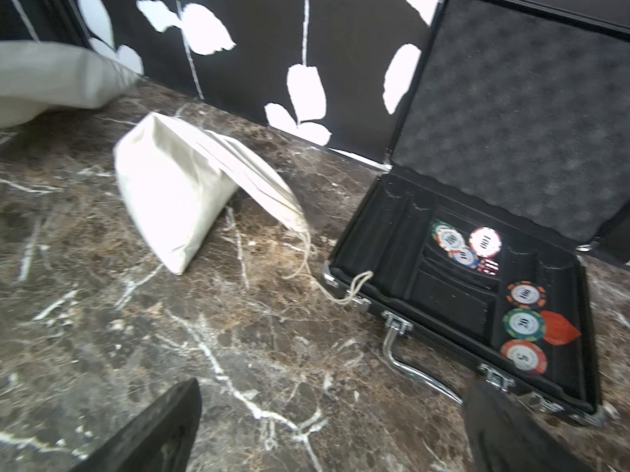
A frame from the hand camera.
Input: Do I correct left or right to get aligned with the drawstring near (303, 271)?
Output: left
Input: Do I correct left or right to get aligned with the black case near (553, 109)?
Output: right
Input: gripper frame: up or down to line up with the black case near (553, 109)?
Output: up
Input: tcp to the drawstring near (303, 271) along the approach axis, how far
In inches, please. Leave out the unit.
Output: 8.8
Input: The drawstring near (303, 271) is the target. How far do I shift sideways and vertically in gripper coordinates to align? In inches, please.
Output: 1.3 to the left; 3.9 down
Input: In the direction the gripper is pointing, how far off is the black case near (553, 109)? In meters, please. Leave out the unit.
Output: 0.276
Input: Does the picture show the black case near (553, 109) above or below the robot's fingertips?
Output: above
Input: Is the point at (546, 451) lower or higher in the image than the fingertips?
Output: lower
